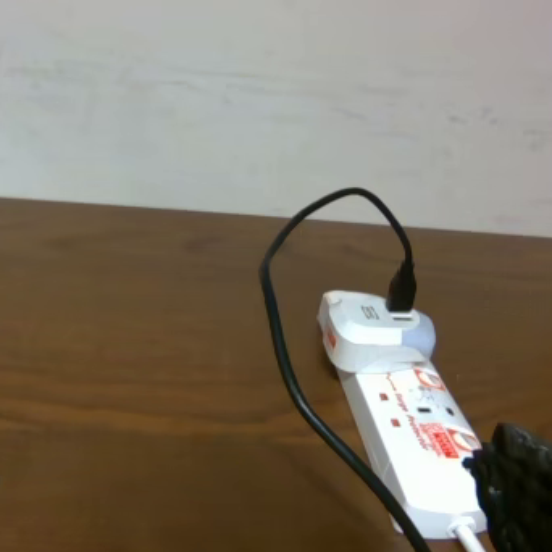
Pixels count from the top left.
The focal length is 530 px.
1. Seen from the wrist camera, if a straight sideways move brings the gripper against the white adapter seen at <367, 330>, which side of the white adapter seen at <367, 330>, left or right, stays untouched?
Right
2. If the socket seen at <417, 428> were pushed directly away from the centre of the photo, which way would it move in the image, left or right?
Right
